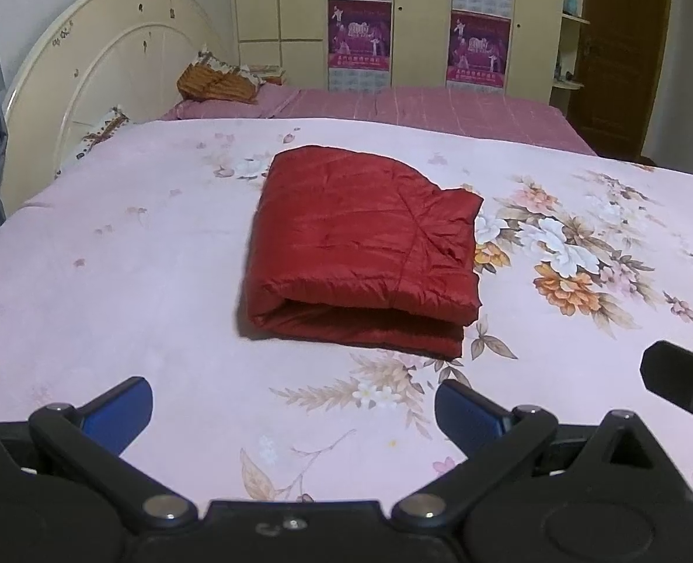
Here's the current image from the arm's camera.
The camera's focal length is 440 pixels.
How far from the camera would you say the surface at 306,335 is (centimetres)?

The surface at 306,335 sits about 40.8 cm away.

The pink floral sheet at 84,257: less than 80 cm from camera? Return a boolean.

True

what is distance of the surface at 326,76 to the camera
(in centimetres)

Somewhere near 254.5 cm.

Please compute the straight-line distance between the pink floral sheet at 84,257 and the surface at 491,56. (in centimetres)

About 267.0 cm apart.

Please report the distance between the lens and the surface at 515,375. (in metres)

Estimated at 0.396 m.

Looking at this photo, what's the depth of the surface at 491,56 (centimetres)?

It's about 237.8 cm away.

